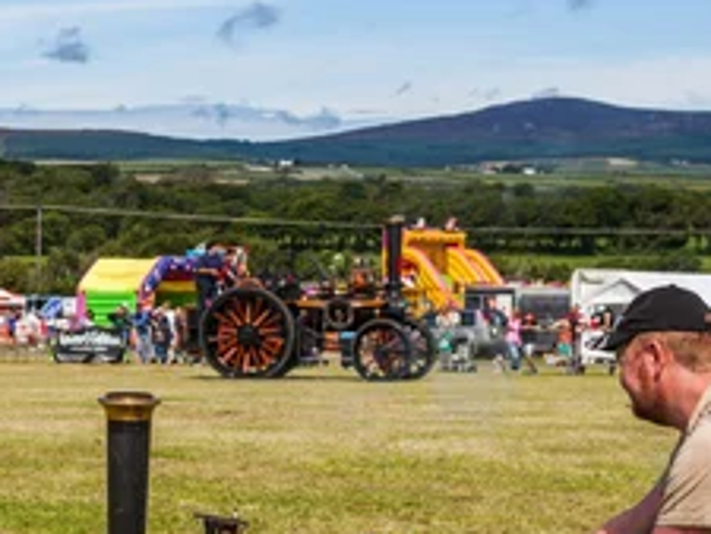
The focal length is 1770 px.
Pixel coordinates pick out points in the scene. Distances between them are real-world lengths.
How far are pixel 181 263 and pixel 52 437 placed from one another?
24.6 m

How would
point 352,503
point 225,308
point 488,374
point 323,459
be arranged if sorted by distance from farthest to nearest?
point 488,374 → point 225,308 → point 323,459 → point 352,503

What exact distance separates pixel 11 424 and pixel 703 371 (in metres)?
14.7

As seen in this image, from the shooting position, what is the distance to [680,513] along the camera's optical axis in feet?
13.0

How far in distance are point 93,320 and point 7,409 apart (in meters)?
25.4

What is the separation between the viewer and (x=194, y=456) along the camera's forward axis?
586 inches

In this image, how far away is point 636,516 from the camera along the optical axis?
172 inches

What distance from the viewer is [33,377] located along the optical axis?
3040 cm

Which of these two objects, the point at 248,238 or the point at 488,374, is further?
the point at 248,238

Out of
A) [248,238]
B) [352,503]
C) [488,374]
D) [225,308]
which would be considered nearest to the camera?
[352,503]

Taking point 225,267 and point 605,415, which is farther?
point 225,267

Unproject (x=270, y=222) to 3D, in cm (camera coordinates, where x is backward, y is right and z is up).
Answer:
(-7307, -351, 180)

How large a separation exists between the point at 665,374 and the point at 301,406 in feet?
56.5

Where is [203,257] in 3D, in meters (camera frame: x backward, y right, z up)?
(-32.60, -2.79, 0.17)

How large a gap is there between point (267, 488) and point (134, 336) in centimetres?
3039

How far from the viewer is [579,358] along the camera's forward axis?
121ft

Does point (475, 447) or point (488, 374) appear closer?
point (475, 447)

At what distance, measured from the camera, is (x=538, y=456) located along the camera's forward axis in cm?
1580

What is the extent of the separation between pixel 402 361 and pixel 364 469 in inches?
549

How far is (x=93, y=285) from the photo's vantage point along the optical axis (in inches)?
1874

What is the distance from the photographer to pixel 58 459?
14631 mm

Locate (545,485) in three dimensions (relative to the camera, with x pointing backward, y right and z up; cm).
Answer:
(-1357, 145, -167)

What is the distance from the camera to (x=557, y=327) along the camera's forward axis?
40.6 m
